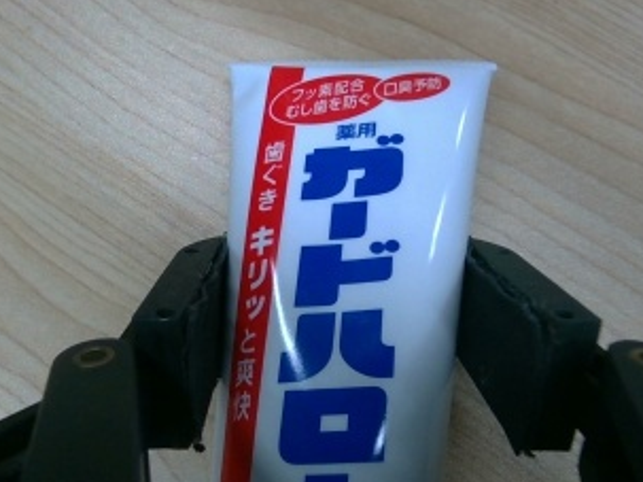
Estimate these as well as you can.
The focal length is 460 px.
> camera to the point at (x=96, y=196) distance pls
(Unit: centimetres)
Depth: 11.6 cm.
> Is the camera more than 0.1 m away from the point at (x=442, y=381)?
No
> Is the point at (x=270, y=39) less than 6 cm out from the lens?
No
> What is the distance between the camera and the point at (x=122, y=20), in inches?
It's 4.8 in away.
